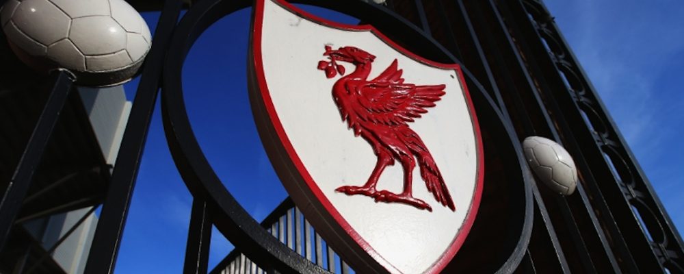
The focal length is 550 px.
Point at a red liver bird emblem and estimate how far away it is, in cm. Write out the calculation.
Pixel: (386, 124)
Endpoints: (347, 47), (430, 210)
Size in pixels = √((430 - 347)² + (210 - 47)²) = 183 px
True size ≈ 39.3 cm
Depth = focal length × true size / size in pixels = 550 × 39.3 / 183 = 118.1 cm
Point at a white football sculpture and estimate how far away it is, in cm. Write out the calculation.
Pixel: (551, 164)
Endpoints: (527, 137), (574, 191)
Size in pixels = √((574 - 527)² + (191 - 137)²) = 72 px
True size ≈ 18.8 cm
Depth = focal length × true size / size in pixels = 550 × 18.8 / 72 = 143.6 cm
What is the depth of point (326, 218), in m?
0.945
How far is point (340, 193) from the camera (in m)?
0.978
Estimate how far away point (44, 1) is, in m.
0.853
